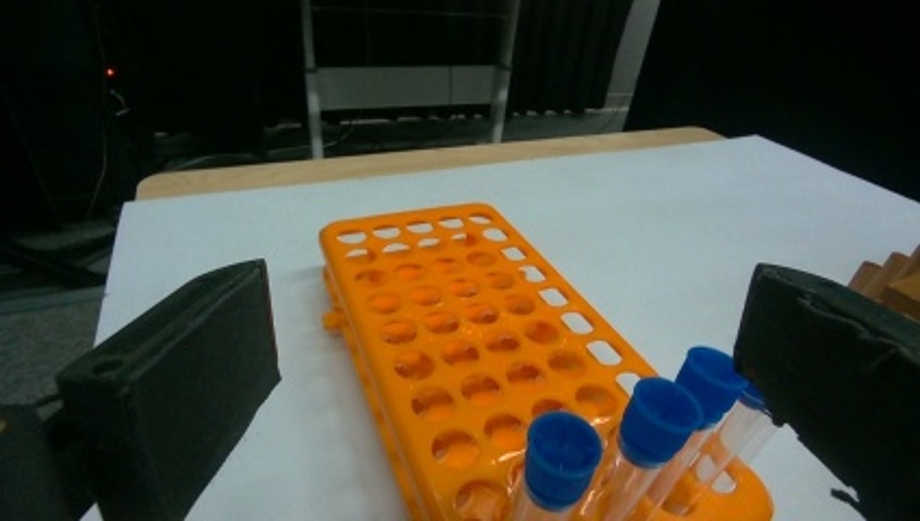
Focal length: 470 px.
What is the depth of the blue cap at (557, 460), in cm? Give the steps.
True size ≈ 1.5 cm
Opposite edges: (526, 460), (597, 460)
Size in pixels = 597 − 526 = 71 px
Depth = focal length × true size / size in pixels = 470 × 1.5 / 71 = 9.9 cm
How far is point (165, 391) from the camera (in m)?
0.060
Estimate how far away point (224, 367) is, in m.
0.073
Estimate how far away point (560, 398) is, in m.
0.205
